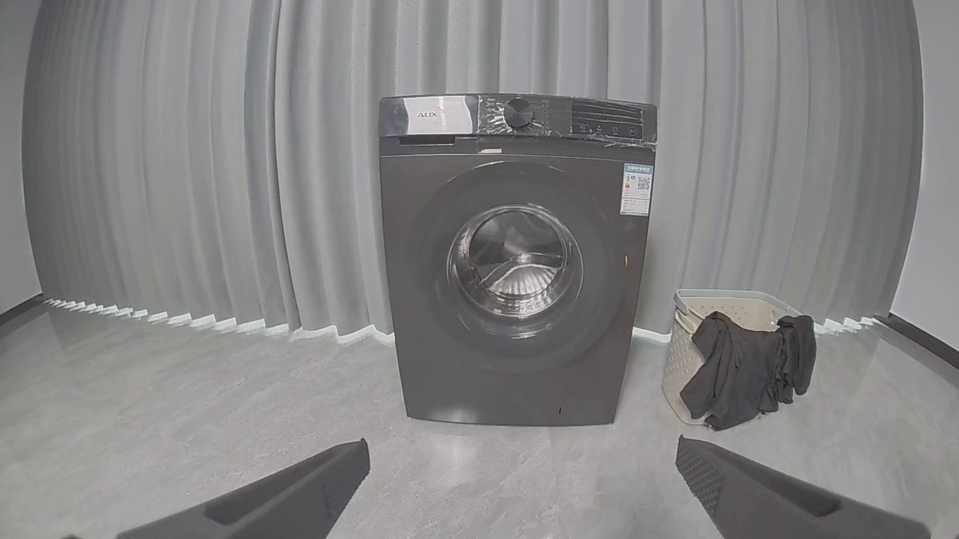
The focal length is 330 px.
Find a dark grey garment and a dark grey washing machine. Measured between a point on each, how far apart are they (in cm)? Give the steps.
Dark grey garment: pixel (749, 372), depth: about 74.5 cm
Dark grey washing machine: pixel (513, 201), depth: about 68.9 cm
Offset in the image plane: about 75.4 cm
Depth offset = 74.5 - 68.9 = 5.6 cm
Total distance = sqrt(offset in the image plane^2 + depth offset^2) = sqrt(75.4^2 + 5.6^2) = 75.6 cm
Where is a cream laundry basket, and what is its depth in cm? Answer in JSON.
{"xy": [758, 312], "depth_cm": 98.2}
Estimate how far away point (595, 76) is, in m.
1.056
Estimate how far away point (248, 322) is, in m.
1.323
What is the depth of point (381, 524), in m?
0.578
